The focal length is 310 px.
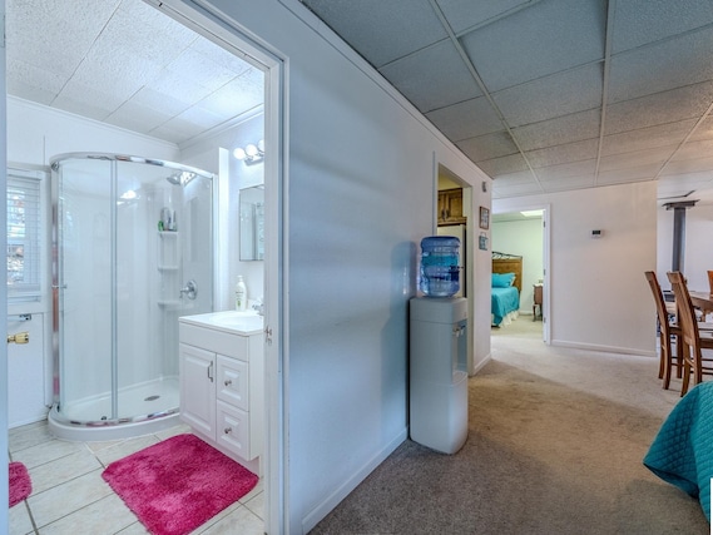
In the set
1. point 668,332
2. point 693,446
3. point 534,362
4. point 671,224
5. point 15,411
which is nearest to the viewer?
point 693,446

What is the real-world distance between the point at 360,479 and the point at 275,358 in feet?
3.14

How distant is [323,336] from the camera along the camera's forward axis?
5.06ft

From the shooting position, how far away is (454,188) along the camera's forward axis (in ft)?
12.1

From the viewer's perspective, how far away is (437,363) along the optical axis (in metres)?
2.03

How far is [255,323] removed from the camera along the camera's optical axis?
2096mm

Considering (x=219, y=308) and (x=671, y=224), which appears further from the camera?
(x=671, y=224)

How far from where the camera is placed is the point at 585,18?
4.71ft

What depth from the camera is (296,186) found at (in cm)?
141

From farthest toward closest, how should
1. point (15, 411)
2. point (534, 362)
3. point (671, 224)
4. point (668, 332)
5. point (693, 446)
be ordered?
point (671, 224) > point (534, 362) > point (668, 332) > point (15, 411) > point (693, 446)

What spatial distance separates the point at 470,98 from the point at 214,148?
7.29ft

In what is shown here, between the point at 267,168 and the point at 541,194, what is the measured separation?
4.83 m

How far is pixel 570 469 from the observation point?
1805 mm

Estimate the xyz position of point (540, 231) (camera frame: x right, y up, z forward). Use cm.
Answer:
(440, 87, 731)

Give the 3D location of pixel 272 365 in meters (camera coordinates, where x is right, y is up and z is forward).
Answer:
(-0.36, -0.42, 1.37)

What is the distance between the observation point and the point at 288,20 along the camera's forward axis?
54.4 inches

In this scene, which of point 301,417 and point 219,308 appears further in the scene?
point 219,308

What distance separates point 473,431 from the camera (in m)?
2.26

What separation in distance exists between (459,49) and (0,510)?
2379mm

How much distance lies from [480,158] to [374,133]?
1869mm

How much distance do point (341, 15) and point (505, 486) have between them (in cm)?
254

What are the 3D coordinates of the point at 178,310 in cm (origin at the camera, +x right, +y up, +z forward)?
(-168, -40, 306)

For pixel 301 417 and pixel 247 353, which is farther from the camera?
pixel 247 353
